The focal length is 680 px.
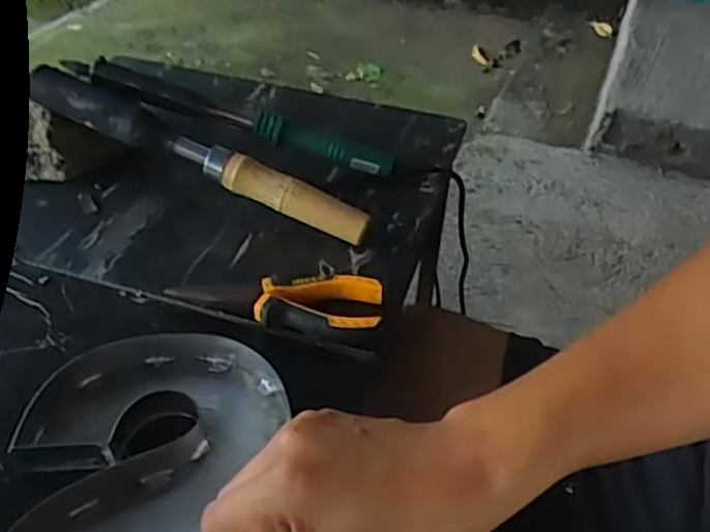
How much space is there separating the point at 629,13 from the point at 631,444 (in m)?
2.239

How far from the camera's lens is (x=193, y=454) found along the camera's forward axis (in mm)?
410

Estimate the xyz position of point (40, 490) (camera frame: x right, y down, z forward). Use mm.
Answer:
(-180, 128, 390)

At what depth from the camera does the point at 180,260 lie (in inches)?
20.96

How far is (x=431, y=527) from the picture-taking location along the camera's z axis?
297 mm

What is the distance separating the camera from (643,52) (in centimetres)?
193.4

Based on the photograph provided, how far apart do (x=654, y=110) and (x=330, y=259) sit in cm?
147.7

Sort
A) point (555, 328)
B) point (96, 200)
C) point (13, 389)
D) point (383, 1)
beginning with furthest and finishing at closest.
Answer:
point (383, 1) > point (555, 328) > point (96, 200) > point (13, 389)

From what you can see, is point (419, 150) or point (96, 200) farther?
point (419, 150)

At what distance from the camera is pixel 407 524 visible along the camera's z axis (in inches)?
11.53

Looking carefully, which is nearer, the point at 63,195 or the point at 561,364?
the point at 561,364

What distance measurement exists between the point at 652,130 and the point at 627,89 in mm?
137

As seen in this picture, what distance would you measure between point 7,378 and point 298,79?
2065 mm

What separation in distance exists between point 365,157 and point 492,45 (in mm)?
2062

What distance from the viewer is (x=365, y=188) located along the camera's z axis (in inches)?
23.40

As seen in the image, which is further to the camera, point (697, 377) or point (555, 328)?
point (555, 328)

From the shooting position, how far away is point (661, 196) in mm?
1640

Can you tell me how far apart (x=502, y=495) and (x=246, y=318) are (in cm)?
23.7

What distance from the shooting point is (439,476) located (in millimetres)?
299

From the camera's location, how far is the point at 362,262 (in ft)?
1.758

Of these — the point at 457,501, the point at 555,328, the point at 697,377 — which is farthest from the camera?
the point at 555,328

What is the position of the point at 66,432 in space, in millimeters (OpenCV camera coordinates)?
(-178, 103, 421)

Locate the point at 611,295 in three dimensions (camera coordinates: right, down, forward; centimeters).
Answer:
(51.2, 5.9, 136.1)
